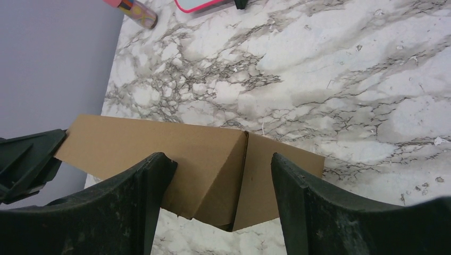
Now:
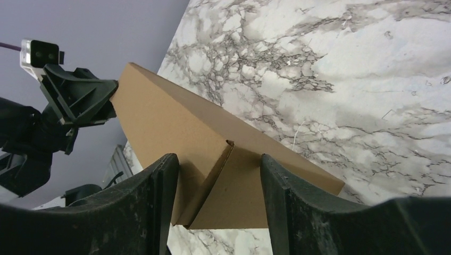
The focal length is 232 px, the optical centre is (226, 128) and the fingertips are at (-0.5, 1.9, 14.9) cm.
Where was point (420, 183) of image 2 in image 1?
[372, 125]
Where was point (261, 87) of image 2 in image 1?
[217, 97]
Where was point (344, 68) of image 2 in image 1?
[284, 60]
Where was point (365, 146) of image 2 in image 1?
[323, 114]
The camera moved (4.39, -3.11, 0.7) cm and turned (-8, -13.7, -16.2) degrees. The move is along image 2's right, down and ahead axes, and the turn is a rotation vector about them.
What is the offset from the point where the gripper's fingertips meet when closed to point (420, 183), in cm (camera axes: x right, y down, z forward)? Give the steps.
Match in image 1: (372, 125)
Lens distortion: small
Without the rotation = (372, 125) rotated by (8, 13.7, 16.2) degrees = (463, 147)
Parallax in x = 463 − 420 = 43 px
Pixels from centre = 463 − 226 = 237 px
Depth = (focal length × move right − pixels from centre × move ahead) / parallax = (232 × 4.39 − 237 × 0.7) / 43 = (1018.48 − 165.9) / 43 = 852.58 / 43 = 19.8 cm
Right of the camera ≈ 16.8 cm
Down from the camera ≈ 4.7 cm
From the fingertips = (right, down, depth) − fingertips = (16.8, 4.7, 19.8) − (-0.5, 1.9, 14.9) = (17.3, 2.8, 4.9) cm
Is that point where the fingertips would close? no
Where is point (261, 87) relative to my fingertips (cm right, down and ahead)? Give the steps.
Match in image 1: (217, 97)
Lens distortion: small
Without the rotation = (217, 97) rotated by (8, 13.7, 16.2) degrees = (287, 69)
Parallax in x = 287 − 261 = 26 px
Pixels from centre = 287 − 226 = 61 px
Depth = (focal length × move right − pixels from centre × move ahead) / parallax = (232 × 4.39 − 61 × 0.7) / 26 = (1018.48 − 42.7) / 26 = 975.78 / 26 = 37.5 cm
Right of the camera ≈ 5.7 cm
Down from the camera ≈ -6.8 cm
From the fingertips = (right, down, depth) − fingertips = (5.7, -6.8, 37.5) − (-0.5, 1.9, 14.9) = (6.2, -8.7, 22.6) cm
Is that point where the fingertips would close? no
